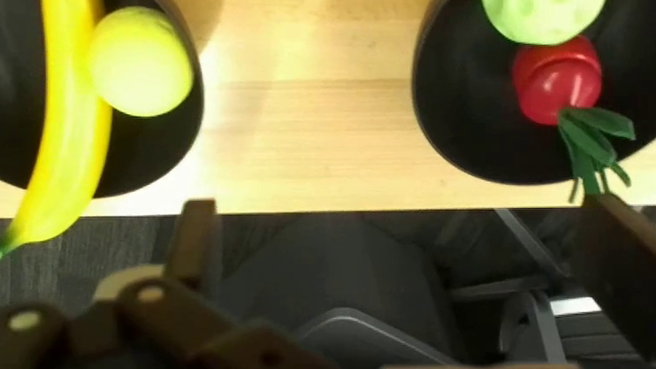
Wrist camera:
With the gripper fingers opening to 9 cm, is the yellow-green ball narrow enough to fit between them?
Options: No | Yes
Yes
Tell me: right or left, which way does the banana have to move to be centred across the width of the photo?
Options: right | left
right
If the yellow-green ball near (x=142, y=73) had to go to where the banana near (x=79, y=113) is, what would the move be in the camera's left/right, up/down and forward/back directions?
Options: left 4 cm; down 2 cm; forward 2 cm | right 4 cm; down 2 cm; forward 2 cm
left 4 cm; down 2 cm; forward 2 cm
